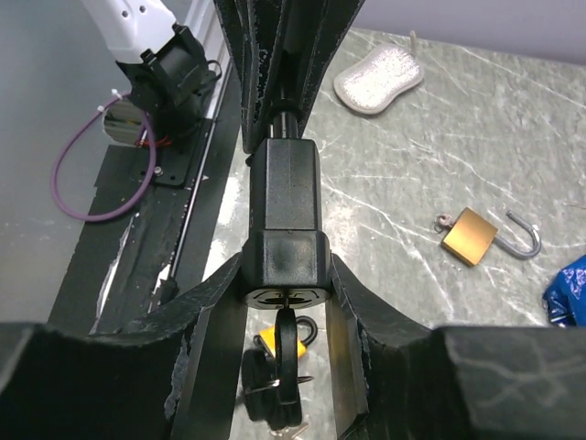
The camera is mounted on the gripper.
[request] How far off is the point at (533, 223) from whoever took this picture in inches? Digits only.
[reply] 19.7
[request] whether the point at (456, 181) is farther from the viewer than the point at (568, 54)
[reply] nope
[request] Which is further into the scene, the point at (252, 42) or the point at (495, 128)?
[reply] point at (495, 128)
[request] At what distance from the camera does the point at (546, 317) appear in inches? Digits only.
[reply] 17.8
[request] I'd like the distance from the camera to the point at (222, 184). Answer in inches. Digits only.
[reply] 19.4
